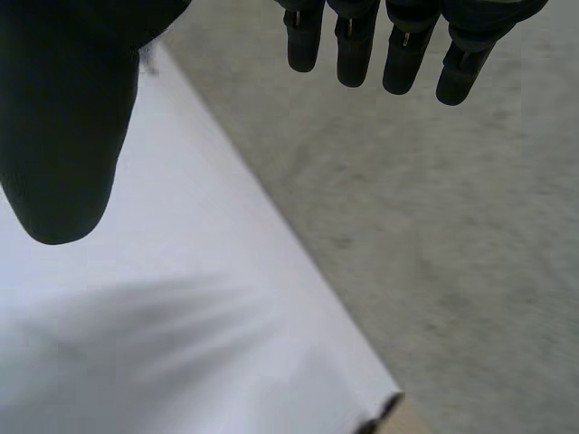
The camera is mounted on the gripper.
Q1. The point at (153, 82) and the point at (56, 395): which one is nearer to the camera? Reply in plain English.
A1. Looking at the point at (153, 82) and the point at (56, 395), what sits nearer the lens is the point at (56, 395).

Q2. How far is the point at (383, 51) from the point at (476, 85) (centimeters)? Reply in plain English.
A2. Going straight from the point at (383, 51) to the point at (476, 85) covers 17.3cm.

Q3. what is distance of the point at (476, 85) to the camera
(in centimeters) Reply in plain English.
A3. The depth of the point at (476, 85) is 58.5cm.

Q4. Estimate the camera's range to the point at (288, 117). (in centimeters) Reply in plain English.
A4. The point at (288, 117) sits 71.6cm from the camera.

